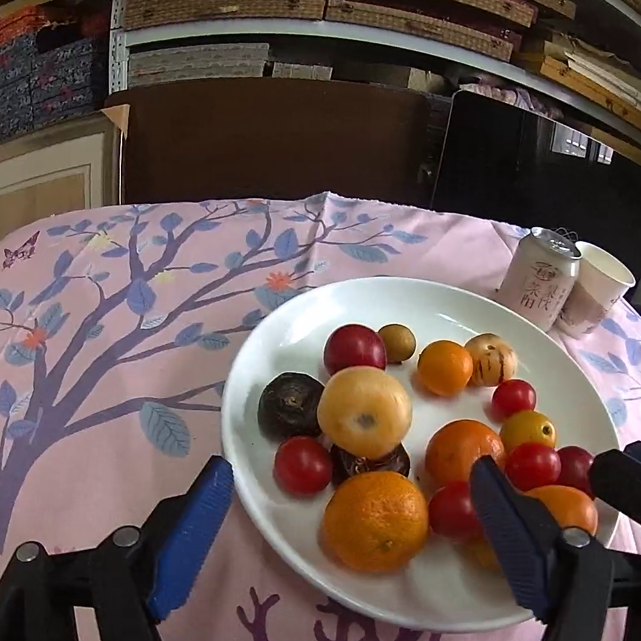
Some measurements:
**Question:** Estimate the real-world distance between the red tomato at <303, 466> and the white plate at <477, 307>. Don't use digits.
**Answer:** Twenty centimetres.

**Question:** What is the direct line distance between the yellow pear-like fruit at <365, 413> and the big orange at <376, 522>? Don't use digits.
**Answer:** Five centimetres.

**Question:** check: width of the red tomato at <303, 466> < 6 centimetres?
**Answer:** Yes.

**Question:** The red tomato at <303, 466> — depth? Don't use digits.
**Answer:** Seventeen centimetres.

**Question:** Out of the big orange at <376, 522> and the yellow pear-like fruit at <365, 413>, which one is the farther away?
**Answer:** The yellow pear-like fruit.

